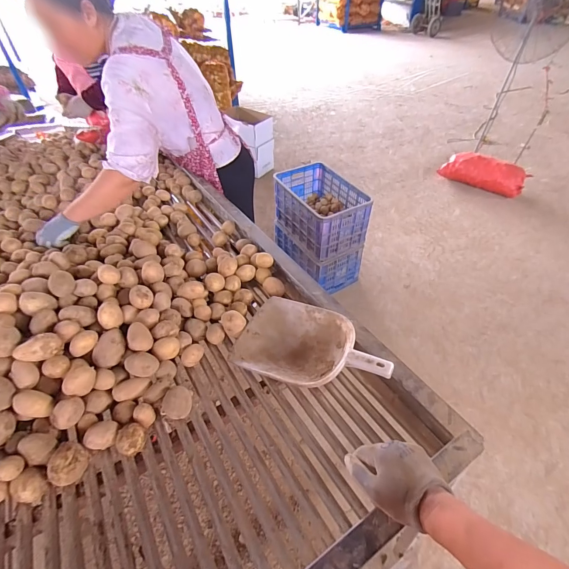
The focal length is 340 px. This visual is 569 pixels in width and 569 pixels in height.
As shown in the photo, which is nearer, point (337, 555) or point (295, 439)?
point (337, 555)

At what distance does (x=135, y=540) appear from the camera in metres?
0.513

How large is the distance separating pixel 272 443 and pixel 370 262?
170.0 centimetres

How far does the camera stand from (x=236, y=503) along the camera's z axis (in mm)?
536

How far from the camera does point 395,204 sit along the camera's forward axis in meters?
2.602

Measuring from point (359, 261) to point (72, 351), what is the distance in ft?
5.038

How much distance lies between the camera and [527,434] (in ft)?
4.738

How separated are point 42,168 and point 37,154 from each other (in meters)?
0.155

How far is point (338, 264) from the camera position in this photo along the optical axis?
1.873 meters

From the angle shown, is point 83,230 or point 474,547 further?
point 83,230

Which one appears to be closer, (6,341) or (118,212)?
(6,341)

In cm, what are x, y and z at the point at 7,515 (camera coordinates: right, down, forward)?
(-42.2, 35.4, 54.9)

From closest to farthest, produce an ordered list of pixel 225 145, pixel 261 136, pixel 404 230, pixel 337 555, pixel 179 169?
pixel 337 555, pixel 225 145, pixel 179 169, pixel 404 230, pixel 261 136

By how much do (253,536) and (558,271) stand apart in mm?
2452

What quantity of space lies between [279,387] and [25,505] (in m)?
0.434

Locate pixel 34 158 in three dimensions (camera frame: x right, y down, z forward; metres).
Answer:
(-1.056, -0.539, 1.481)

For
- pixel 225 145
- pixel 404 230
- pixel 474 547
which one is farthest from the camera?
pixel 404 230

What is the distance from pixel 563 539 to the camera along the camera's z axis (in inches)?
47.33

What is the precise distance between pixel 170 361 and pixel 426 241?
2059 millimetres

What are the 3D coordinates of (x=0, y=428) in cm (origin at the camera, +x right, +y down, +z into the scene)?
(-46.1, 23.3, 58.2)

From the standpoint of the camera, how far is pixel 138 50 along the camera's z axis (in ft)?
3.138

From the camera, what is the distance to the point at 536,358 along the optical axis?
5.473 feet

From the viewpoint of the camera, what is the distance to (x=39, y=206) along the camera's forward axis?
3.866 ft
